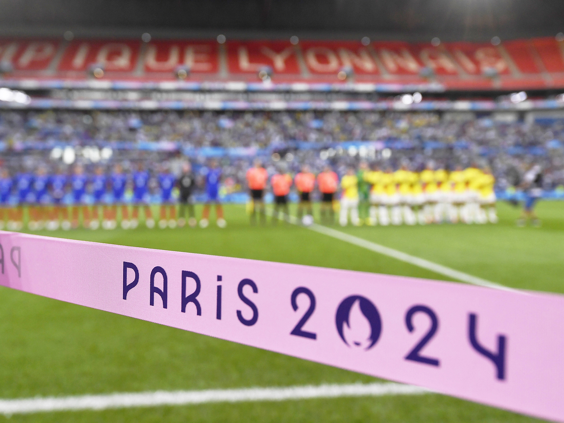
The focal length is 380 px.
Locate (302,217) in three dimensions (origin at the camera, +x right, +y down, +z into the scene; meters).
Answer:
(0.78, 0.21, 14.39)

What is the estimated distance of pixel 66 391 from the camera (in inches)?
91.8

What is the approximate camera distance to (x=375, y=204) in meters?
12.5

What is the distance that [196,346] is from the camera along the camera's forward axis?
10.2ft

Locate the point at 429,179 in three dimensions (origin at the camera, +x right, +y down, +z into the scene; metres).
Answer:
(4.71, -1.03, 12.12)

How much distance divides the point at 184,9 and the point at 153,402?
38185mm

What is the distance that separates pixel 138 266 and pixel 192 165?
28172 millimetres

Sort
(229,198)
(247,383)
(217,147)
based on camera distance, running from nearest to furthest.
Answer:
(247,383) < (229,198) < (217,147)

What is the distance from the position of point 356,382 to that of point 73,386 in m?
1.82

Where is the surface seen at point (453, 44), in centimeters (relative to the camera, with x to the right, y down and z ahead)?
(1858, -1811, 4106)

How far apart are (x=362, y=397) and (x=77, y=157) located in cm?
3296

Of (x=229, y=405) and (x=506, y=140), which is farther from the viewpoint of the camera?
(x=506, y=140)

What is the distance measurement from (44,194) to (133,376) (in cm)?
1115

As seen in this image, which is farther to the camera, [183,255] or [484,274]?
[484,274]

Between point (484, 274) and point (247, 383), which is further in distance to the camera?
point (484, 274)

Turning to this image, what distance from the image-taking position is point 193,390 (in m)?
2.35

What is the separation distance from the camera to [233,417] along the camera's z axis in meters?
2.04

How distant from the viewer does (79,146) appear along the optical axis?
3044cm

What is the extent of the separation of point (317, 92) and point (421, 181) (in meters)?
27.0

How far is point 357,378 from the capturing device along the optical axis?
257 centimetres

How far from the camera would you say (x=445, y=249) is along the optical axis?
299 inches

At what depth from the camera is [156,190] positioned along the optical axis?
25361mm

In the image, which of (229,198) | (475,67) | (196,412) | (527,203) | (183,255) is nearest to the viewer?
(183,255)
